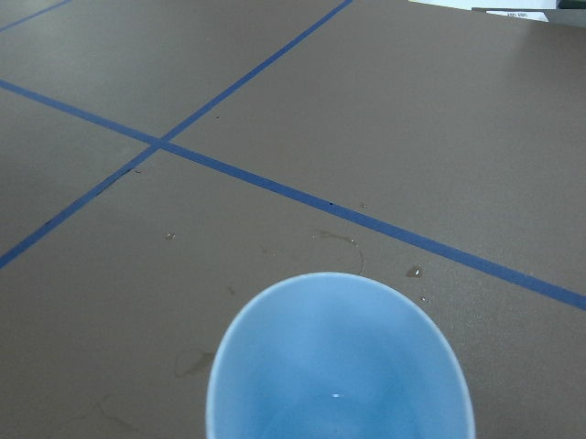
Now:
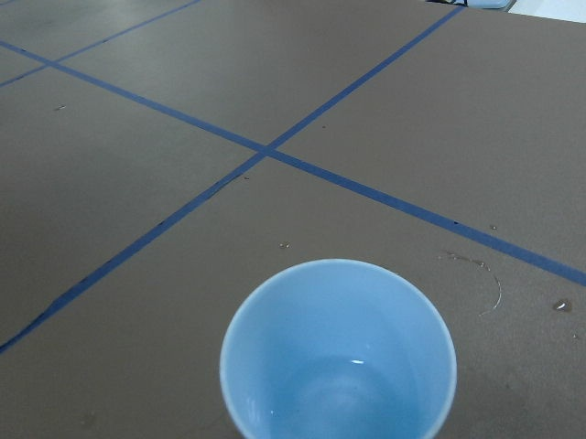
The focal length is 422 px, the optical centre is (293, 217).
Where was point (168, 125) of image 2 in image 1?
[61, 121]
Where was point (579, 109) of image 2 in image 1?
[451, 91]
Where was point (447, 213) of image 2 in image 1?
[324, 195]
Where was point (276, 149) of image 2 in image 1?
[170, 141]
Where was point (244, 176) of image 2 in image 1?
[135, 170]
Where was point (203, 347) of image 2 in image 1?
[84, 340]
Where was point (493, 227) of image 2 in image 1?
[363, 205]
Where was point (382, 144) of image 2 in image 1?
[271, 131]
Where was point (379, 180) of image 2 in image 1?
[265, 167]
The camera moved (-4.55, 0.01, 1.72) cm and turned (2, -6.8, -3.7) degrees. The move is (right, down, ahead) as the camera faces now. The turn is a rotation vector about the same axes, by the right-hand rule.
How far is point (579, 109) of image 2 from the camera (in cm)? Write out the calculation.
Same point in image 1: (451, 91)
Lens distortion: small
Corrected for the turn = (451, 91) rotated by (-2, 6.8, 3.7) degrees = (517, 113)
Disparity in x = 517 - 579 = -62 px
Pixels from centre = 517 - 293 = 224 px
Depth = (focal length * move right - pixels from centre * move ahead) / disparity = (422 * (-4.55) - 224 * 1.72) / (-62) = (-1920.1 - 385.28) / (-62) = -2305.38 / (-62) = 37.2 cm
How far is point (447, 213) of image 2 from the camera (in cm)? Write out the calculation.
Same point in image 1: (324, 195)
Lens distortion: small
Corrected for the turn = (324, 195) rotated by (-2, 6.8, 3.7) degrees = (376, 213)
Disparity in x = 376 - 447 = -71 px
Pixels from centre = 376 - 293 = 83 px
Depth = (focal length * move right - pixels from centre * move ahead) / disparity = (422 * (-4.55) - 83 * 1.72) / (-71) = (-1920.1 - 142.76) / (-71) = -2062.86 / (-71) = 29.1 cm
